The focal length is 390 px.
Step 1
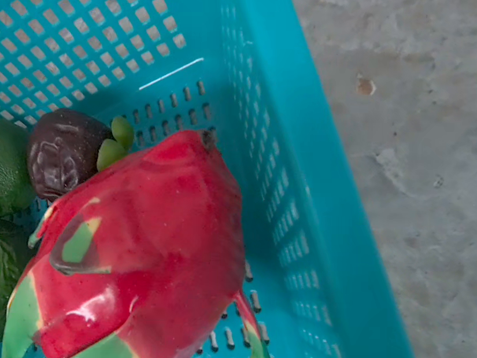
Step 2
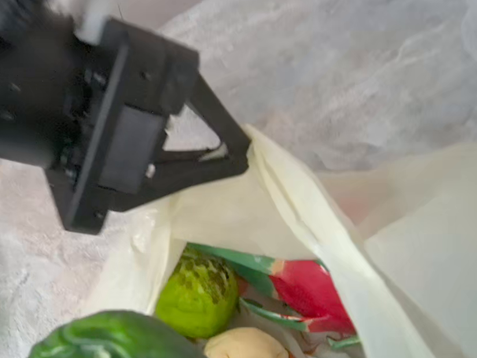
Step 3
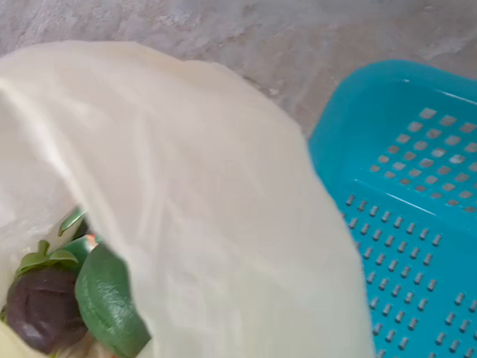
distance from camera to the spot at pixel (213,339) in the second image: 325 mm
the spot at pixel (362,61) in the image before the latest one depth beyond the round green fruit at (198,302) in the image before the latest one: 209 mm
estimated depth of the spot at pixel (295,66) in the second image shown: 530 mm
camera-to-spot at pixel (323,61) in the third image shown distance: 388 mm
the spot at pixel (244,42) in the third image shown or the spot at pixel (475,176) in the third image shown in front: The spot at pixel (475,176) in the third image shown
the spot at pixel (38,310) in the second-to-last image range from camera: 371 mm
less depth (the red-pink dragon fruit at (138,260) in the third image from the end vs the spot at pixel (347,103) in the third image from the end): The red-pink dragon fruit at (138,260) in the third image from the end
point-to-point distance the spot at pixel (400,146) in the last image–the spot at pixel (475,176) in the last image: 46 mm
